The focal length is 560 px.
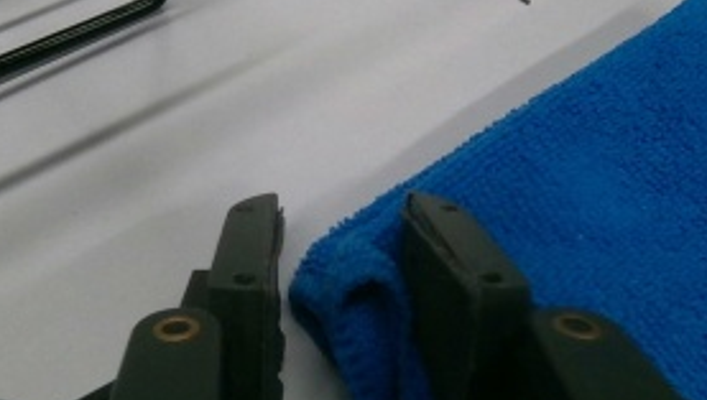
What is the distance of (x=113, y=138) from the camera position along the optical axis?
11.8 centimetres

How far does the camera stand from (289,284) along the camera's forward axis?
100 mm

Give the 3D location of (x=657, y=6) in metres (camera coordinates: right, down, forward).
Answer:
(0.093, -0.060, 0.184)

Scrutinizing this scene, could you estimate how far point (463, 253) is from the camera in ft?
0.260

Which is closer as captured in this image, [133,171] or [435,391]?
[435,391]

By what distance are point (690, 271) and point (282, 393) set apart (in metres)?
0.079

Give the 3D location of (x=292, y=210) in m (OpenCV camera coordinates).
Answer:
(-0.014, 0.002, 0.121)

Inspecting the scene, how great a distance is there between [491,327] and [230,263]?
0.035 m

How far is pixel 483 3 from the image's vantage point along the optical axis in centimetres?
16.6

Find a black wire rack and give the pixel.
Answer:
(3, 59)

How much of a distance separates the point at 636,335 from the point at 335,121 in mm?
76

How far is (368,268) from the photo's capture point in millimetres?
86

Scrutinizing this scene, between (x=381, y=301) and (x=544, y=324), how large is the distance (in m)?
0.026

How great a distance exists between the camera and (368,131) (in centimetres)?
13.6

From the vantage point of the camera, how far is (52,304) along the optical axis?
99 mm

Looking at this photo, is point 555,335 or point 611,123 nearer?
point 555,335

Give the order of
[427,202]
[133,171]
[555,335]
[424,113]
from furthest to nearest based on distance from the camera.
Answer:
[424,113] > [133,171] > [427,202] > [555,335]

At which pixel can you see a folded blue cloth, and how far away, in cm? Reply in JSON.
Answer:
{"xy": [634, 182], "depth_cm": 11.8}

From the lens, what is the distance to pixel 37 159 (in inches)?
4.38
